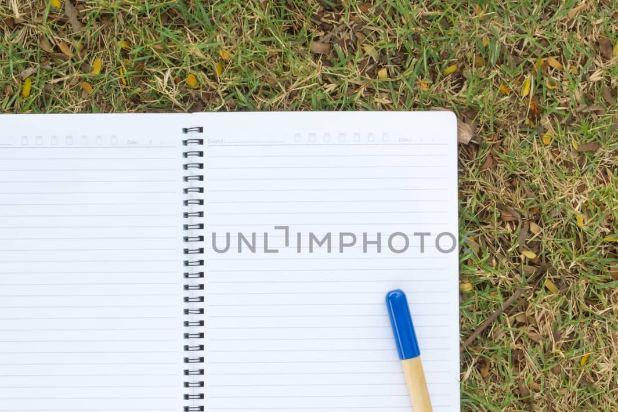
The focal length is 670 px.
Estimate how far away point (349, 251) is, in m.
0.385
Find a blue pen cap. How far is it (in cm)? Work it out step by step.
Pixel: (402, 325)
Endpoints: (393, 289), (411, 357)
Apparent size = √((411 − 393)² + (357 − 289)²) = 70 px
True size ≈ 3.9 cm
Distance = focal length × true size ÷ apparent size = 670 × 3.9 ÷ 70 = 37.3 cm
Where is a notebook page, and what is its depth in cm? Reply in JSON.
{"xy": [55, 302], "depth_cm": 38.4}
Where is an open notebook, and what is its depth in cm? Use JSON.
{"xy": [188, 298], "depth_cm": 38.4}
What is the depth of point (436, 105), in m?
0.390
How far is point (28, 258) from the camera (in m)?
0.383
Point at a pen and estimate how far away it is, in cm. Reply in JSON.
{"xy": [415, 379], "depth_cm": 37.4}
